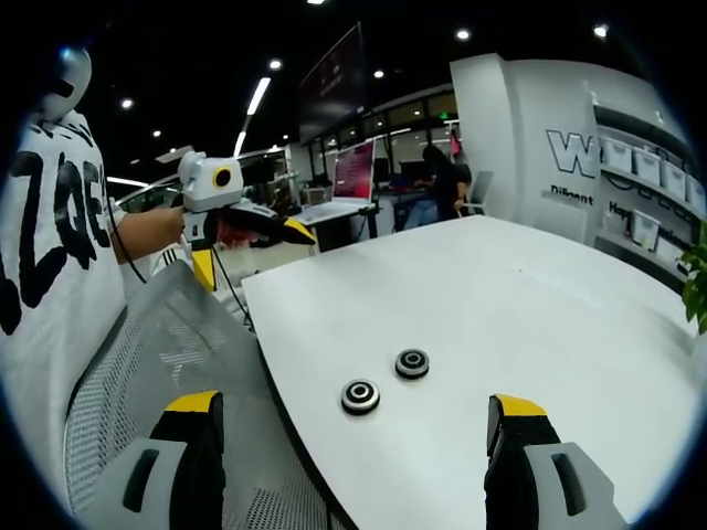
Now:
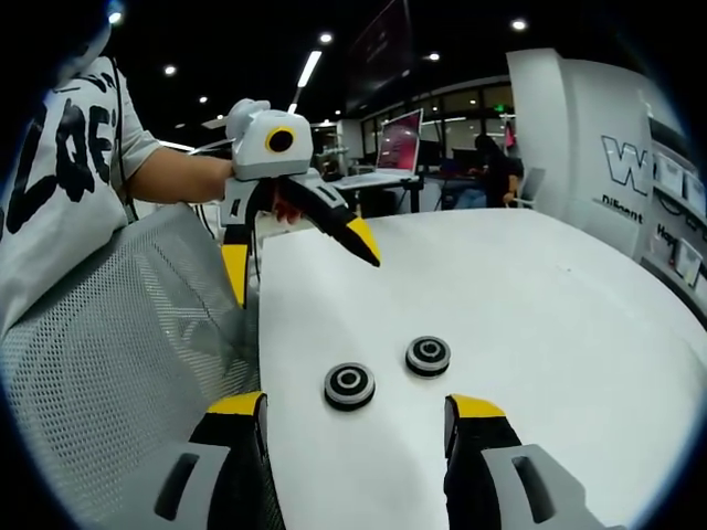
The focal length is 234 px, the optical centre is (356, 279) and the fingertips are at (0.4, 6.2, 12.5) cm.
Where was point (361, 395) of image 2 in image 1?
[371, 401]
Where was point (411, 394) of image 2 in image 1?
[406, 395]
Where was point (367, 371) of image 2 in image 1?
[372, 383]
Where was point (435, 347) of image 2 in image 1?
[417, 356]
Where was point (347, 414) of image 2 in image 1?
[362, 418]
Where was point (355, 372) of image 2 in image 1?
[363, 386]
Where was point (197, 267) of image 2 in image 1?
[202, 319]
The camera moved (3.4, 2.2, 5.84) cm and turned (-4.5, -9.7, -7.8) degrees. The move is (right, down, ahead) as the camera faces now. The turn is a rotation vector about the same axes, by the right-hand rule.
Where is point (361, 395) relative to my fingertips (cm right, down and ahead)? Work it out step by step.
In image 1: (371, 401)
Lens distortion: small
Corrected for the turn = (371, 401) rotated by (4.5, 9.7, 7.8) degrees = (395, 384)
Shift in x = 395 - 361 = 34 px
Pixels from centre = 395 - 356 = 39 px
Depth = (focal length · move right - pixels from centre · move ahead) / shift = (234 · 3.4 - 39 · 5.84) / 34 = (795.6 - 227.76) / 34 = 567.84 / 34 = 16.7 cm
Right of the camera ≈ 0.4 cm
Down from the camera ≈ 9.0 cm
Offset = (right, down, depth) - fingertips = (0.4, 9.0, 16.7) - (0.4, 6.2, 12.5) = (0.0, 2.8, 4.2) cm
Between the fingers? no
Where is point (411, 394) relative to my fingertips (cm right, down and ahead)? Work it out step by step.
In image 1: (406, 395)
Lens distortion: significant, but it mostly cancels in the depth
Corrected for the turn = (406, 395) rotated by (4.5, 9.7, 7.8) degrees = (431, 386)
Shift in x = 431 - 411 = 20 px
Pixels from centre = 431 - 356 = 75 px
Depth = (focal length · move right - pixels from centre · move ahead) / shift = (234 · 3.4 - 75 · 5.84) / 20 = (795.6 - 438) / 20 = 357.6 / 20 = 17.9 cm
Right of the camera ≈ 4.7 cm
Down from the camera ≈ 9.8 cm
Offset = (right, down, depth) - fingertips = (4.7, 9.8, 17.9) - (0.4, 6.2, 12.5) = (4.3, 3.6, 5.4) cm
Between the fingers? no
